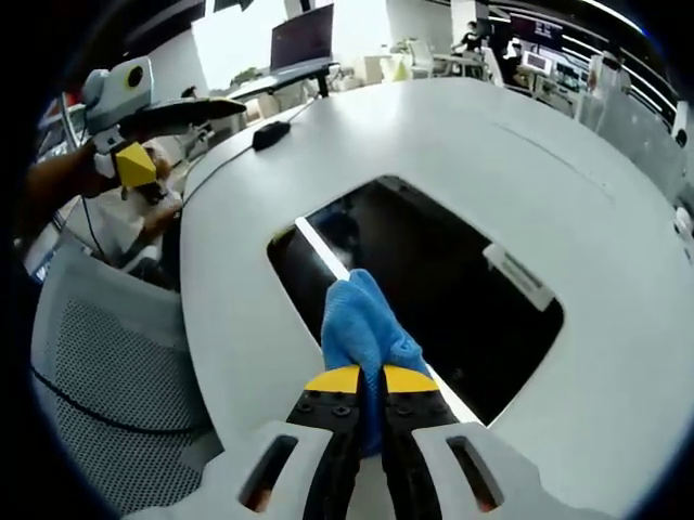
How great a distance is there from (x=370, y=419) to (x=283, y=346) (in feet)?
0.281

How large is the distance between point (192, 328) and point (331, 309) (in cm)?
15.1

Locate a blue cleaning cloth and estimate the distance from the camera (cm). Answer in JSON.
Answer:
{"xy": [363, 325], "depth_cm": 12.0}

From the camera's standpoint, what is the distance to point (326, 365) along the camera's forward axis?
0.125m

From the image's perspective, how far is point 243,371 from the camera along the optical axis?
0.142 m

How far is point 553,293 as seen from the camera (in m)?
0.136

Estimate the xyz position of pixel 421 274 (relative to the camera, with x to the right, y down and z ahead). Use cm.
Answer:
(4.5, 0.7, 16.5)

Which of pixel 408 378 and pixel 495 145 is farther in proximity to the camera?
pixel 495 145

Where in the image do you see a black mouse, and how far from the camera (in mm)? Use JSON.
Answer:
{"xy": [269, 132], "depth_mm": 362}

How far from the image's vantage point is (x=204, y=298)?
0.186 metres

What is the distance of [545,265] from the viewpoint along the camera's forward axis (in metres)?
0.154

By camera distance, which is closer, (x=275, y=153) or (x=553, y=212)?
(x=553, y=212)

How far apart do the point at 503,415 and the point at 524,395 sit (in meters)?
0.020

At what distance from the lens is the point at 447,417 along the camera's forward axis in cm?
6.1

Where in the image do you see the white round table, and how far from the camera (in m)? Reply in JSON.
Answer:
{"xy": [510, 152], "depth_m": 0.265}

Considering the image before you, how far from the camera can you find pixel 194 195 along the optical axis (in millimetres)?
321

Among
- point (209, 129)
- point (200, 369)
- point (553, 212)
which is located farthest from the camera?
point (209, 129)

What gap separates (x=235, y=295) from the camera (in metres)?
0.182

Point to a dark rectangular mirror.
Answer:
(434, 293)

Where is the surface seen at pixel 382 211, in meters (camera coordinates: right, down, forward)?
(0.021, -0.049, 0.209)

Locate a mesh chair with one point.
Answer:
(108, 390)

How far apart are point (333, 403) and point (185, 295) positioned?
21.3cm
